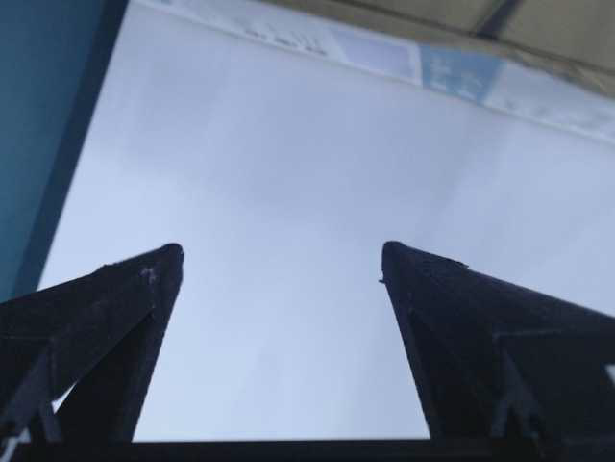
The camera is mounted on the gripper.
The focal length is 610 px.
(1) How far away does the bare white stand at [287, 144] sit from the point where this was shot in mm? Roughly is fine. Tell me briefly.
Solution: It's roughly 322 mm from the lens.
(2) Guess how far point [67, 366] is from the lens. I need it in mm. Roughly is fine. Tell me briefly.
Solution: The camera is 96 mm from point [67, 366].
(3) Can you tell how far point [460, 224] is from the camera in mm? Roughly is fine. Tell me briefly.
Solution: 305 mm or so.
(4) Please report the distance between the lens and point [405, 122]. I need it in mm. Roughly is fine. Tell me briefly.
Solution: Around 309 mm.
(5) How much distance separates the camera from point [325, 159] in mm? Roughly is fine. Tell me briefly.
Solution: I'd say 319 mm.
